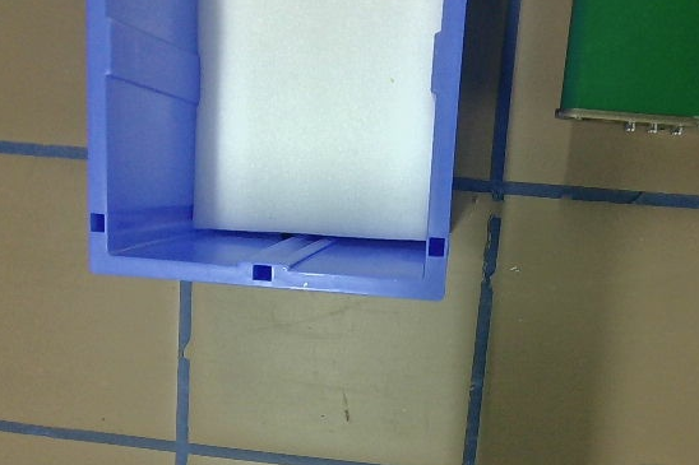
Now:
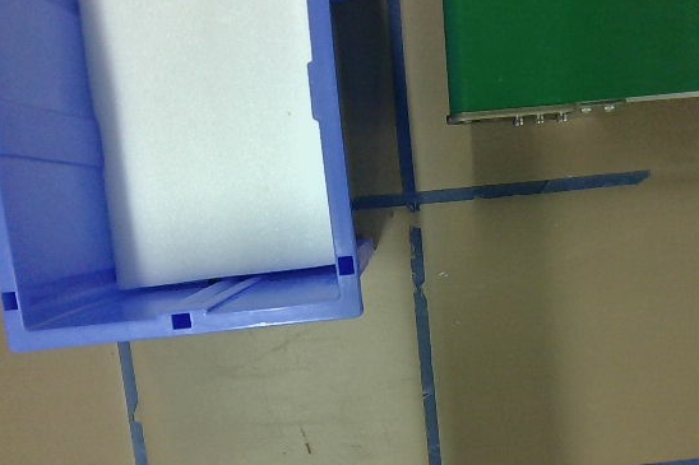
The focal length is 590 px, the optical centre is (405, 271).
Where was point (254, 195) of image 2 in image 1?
[342, 157]
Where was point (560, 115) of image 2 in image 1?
[675, 127]
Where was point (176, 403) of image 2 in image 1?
[227, 347]
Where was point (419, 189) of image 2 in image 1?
[507, 178]
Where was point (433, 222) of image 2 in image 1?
[514, 214]
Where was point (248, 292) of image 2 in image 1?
[324, 254]
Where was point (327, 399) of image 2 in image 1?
[374, 371]
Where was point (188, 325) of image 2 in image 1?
[268, 278]
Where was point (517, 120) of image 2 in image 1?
[629, 125]
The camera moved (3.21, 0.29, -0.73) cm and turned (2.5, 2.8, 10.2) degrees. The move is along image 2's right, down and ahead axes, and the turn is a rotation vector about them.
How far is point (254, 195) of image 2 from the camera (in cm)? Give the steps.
In image 1: (342, 157)
Lens distortion: small
Corrected for the turn = (342, 157) rotated by (-2.5, -2.8, -10.2) degrees = (296, 198)
Disparity in x = 296 − 254 = 42 px
Pixels from centre = 296 − 405 = -109 px
Depth = (focal length × move right − pixels from centre × move ahead) / disparity = (590 × 3.21 − (-109) × (-0.73)) / 42 = (1893.9 − 79.57) / 42 = 1814.33 / 42 = 43.2 cm
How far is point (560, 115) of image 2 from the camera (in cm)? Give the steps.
In image 1: (675, 127)
Lens distortion: small
Corrected for the turn = (675, 127) rotated by (-2.5, -2.8, -10.2) degrees = (612, 115)
Disparity in x = 612 − 560 = 52 px
Pixels from centre = 612 − 405 = 207 px
Depth = (focal length × move right − pixels from centre × move ahead) / disparity = (590 × 3.21 − 207 × (-0.73)) / 52 = (1893.9 − (-151.11)) / 52 = 2045.01 / 52 = 39.3 cm
